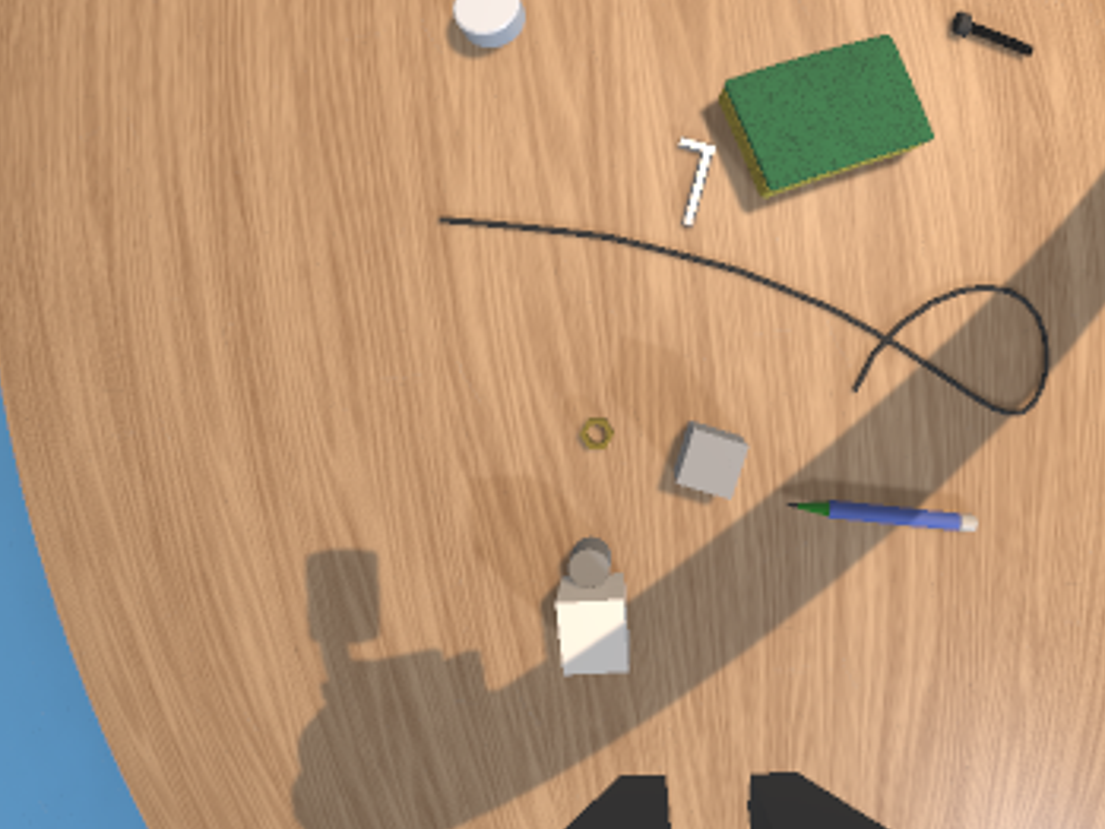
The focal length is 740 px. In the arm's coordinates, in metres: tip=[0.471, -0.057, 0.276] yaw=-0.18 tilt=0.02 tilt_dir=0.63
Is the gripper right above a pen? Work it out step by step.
Pen: at (891, 514)
Spot straight below the gripper: (652, 435)
Error right in the picture ≈ 0.138 m
Error up in the picture ≈ -0.043 m
Picture right, in the arm's axes = (cos(yaw), sin(yaw)) = (cos(-0.18), sin(-0.18)) = (0.984, -0.179)
Picture up, in the arm's axes = (-sin(yaw), cos(yaw)) = (0.179, 0.984)
Move = error right × picture right + error up × picture up = 0.138 × (0.984, -0.179) + (-0.043) × (0.179, 0.984) = (0.128, -0.067) m
Goal = tip + move = (0.471, -0.057) + (0.128, -0.067) = (0.599, -0.124) m
Distance to move = √(0.128² + (-0.067)²) = 0.144 m
Lined up (within 0.02 m)? 0.144 ≥ 0.02, so no
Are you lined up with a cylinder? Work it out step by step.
Cylinder: at (590, 561)
Spot straight below the gripper: (652, 435)
Error right in the picture ≈ -0.034 m
Error up in the picture ≈ -0.065 m
Picture right, in the arm's axes = (cos(yaw), sin(yaw)) = (cos(-0.18), sin(-0.18)) = (0.984, -0.179)
Picture up, in the arm's axes = (-sin(yaw), cos(yaw)) = (0.179, 0.984)
Move = error right × picture right + error up × picture up = -0.034 × (0.984, -0.179) + (-0.065) × (0.179, 0.984) = (-0.045, -0.058) m
Goal = tip + move = (0.471, -0.057) + (-0.045, -0.058) = (0.426, -0.115) m
Distance to move = √((-0.045)² + (-0.058)²) = 0.073 m
Lined up (within 0.02 m)? 0.073 ≥ 0.02, so no
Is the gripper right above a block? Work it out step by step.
Block: at (710, 460)
Spot straight below the gripper: (652, 435)
Error right in the picture ≈ 0.030 m
Error up in the picture ≈ -0.008 m
Picture right, in the arm's axes = (cos(yaw), sin(yaw)) = (cos(-0.18), sin(-0.18)) = (0.984, -0.179)
Picture up, in the arm's axes = (-sin(yaw), cos(yaw)) = (0.179, 0.984)
Move = error right × picture right + error up × picture up = 0.030 × (0.984, -0.179) + (-0.008) × (0.179, 0.984) = (0.028, -0.013) m
Goal = tip + move = (0.471, -0.057) + (0.028, -0.013) = (0.499, -0.070) m
Distance to move = √(0.028² + (-0.013)²) = 0.031 m
Lined up (within 0.02 m)? 0.031 ≥ 0.02, so no
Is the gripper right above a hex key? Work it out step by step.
Hex key: at (698, 178)
Spot straight below the gripper: (652, 435)
Error right in the picture ≈ 0.024 m
Error up in the picture ≈ 0.141 m
Picture right, in the arm's axes = (cos(yaw), sin(yaw)) = (cos(-0.18), sin(-0.18)) = (0.984, -0.179)
Picture up, in the arm's axes = (-sin(yaw), cos(yaw)) = (0.179, 0.984)
Move = error right × picture right + error up × picture up = 0.024 × (0.984, -0.179) + 0.141 × (0.179, 0.984) = (0.049, 0.134) m
Goal = tip + move = (0.471, -0.057) + (0.049, 0.134) = (0.520, 0.077) m
Distance to move = √(0.049² + 0.134²) = 0.143 m
Lined up (within 0.02 m)? 0.143 ≥ 0.02, so no
